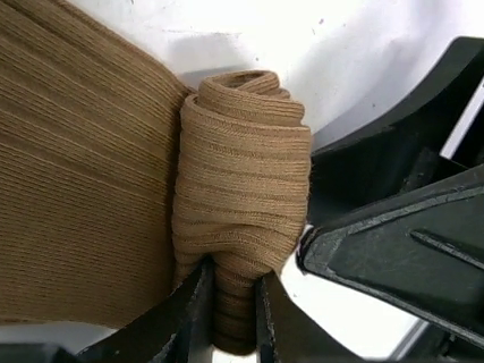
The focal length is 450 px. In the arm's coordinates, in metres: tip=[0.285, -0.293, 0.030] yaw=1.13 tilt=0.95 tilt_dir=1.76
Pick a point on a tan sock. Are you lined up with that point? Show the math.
Tan sock: pixel (37, 136)
Spot straight below the gripper: (195, 252)
Error right in the picture ≈ -0.049 m
Error up in the picture ≈ 0.051 m
Picture right, in the arm's axes = (cos(yaw), sin(yaw)) = (cos(1.13), sin(1.13)) = (0.427, 0.904)
Picture up, in the arm's axes = (-sin(yaw), cos(yaw)) = (-0.904, 0.427)
Move = error right * picture right + error up * picture up = -0.049 * (0.427, 0.904) + 0.051 * (-0.904, 0.427) = (-0.067, -0.023) m
Target = tip + move = (0.285, -0.293) + (-0.067, -0.023) = (0.218, -0.316) m
Length of the move = sqrt((-0.067)^2 + (-0.023)^2) = 0.071 m
Lined up (within 0.02 m)? 0.071 >= 0.02, so no
